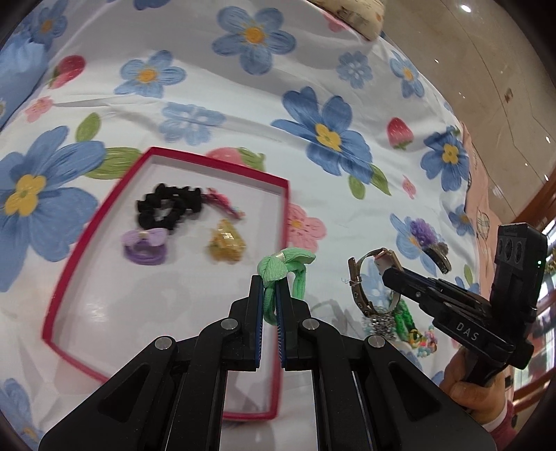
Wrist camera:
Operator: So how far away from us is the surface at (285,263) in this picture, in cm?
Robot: Around 12.9 centimetres
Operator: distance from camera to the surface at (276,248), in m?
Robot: Around 0.255 metres
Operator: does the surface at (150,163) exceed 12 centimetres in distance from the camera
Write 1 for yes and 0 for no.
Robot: 1
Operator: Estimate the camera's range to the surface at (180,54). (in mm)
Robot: Around 302 millimetres
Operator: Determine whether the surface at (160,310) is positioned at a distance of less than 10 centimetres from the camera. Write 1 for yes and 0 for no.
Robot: 0
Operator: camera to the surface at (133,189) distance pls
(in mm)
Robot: Around 233 millimetres
